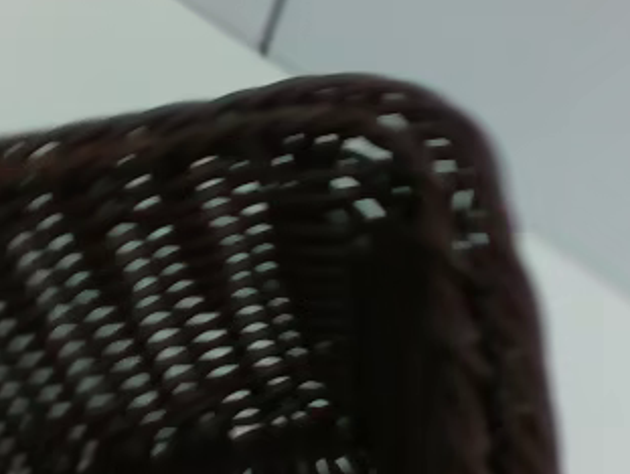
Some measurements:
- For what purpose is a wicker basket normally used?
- A wicker basket is normally used for holding, storing or carrying items.
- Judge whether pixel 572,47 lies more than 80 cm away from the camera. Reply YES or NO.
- NO.
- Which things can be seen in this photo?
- A dark brown woven wicker object is visible in front of plain pale white and grey surfaces, with a thin dark line near the top.
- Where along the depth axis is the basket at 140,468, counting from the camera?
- About 40.8 cm.
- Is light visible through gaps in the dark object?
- Yes, it is.
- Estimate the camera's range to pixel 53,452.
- About 40.8 cm.
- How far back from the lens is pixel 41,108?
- About 48.3 cm.
